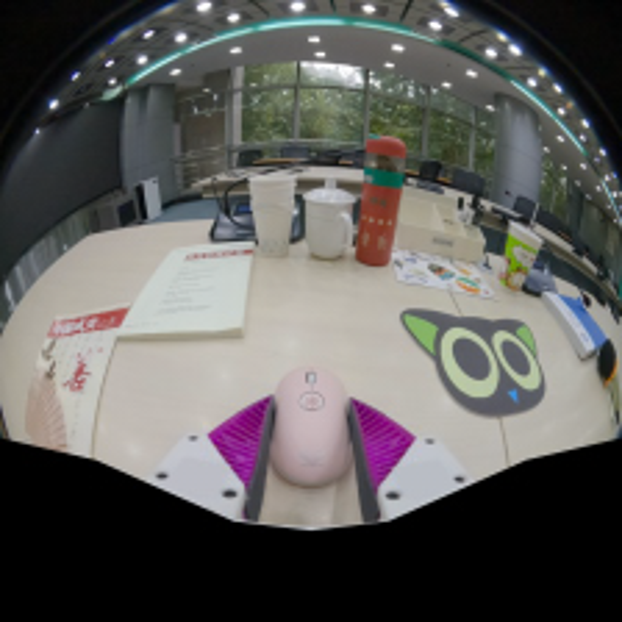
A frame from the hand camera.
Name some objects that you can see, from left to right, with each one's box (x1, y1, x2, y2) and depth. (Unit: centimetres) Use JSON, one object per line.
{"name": "white paper document", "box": [119, 242, 255, 339], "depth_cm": 31.5}
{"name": "black office chair", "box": [236, 150, 264, 167], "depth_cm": 370.1}
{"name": "white lidded mug", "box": [250, 175, 297, 258], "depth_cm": 34.9}
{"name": "black office chair", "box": [280, 144, 311, 161], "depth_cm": 345.4}
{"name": "white lidded mug", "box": [303, 178, 355, 258], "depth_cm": 34.9}
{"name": "black office chair", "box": [314, 150, 342, 167], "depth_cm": 231.5}
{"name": "red bottle", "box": [355, 136, 405, 267], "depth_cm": 30.4}
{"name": "sticker sheet", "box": [392, 250, 494, 300], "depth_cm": 40.9}
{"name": "beige box", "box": [397, 192, 486, 264], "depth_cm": 44.2}
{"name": "cat face mouse pad", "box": [403, 308, 544, 417], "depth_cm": 22.6}
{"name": "black office chair", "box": [419, 161, 442, 180], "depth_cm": 223.3}
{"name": "black office chair", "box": [453, 167, 486, 197], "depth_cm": 226.3}

